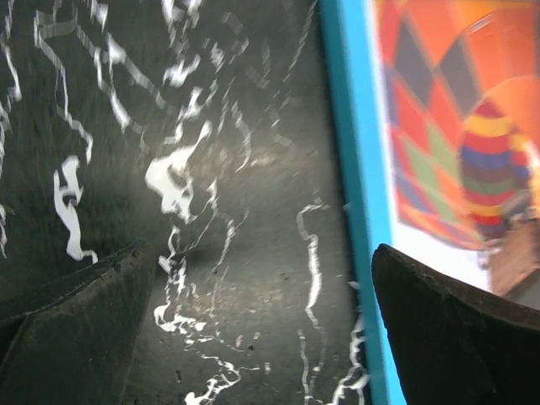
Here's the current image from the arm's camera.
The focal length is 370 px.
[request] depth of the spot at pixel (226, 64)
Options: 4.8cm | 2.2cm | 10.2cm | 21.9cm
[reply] 21.9cm
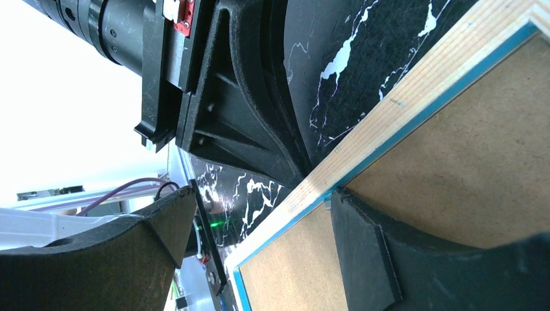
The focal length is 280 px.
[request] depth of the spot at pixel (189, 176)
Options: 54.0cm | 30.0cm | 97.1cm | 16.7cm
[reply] 54.0cm
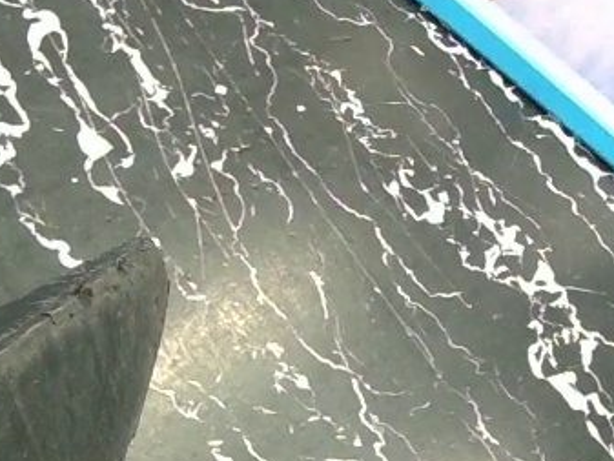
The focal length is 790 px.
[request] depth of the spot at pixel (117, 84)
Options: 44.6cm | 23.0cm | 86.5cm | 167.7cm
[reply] 44.6cm
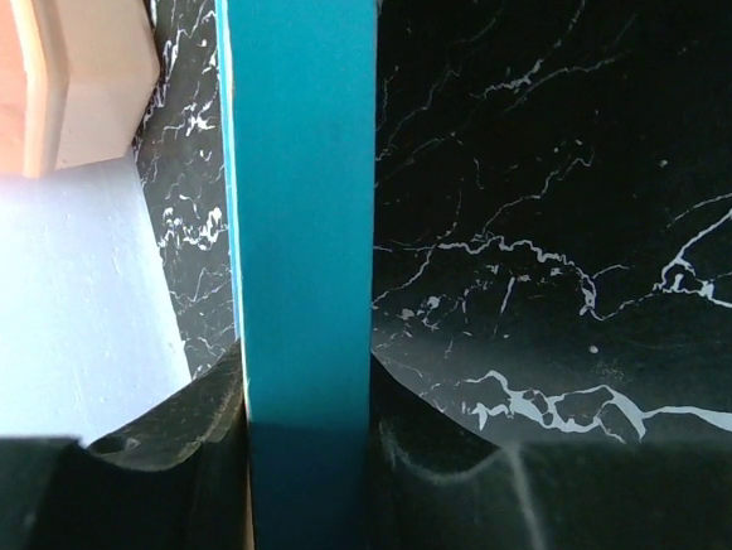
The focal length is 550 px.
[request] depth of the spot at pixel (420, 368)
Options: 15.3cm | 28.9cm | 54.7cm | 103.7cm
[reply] 28.9cm
